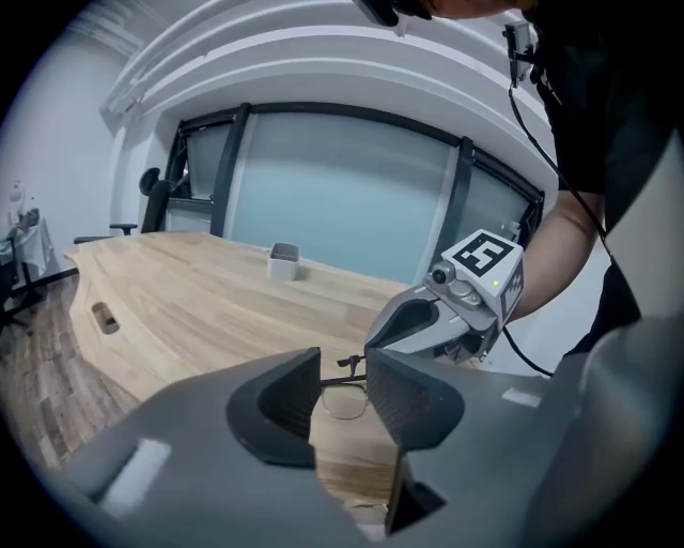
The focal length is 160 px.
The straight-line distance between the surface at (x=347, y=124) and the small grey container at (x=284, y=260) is 115.8 cm.
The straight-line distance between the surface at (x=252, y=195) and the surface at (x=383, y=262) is 115.2 cm.
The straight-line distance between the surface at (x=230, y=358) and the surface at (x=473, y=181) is 164.8 cm.
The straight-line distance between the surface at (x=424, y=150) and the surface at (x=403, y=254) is 78.8 cm.
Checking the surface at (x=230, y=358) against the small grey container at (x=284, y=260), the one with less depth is the surface at (x=230, y=358).
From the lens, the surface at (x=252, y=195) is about 112.9 cm away.
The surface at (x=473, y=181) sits 95.6 cm from the camera.
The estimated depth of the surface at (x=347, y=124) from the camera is 93.1 cm.
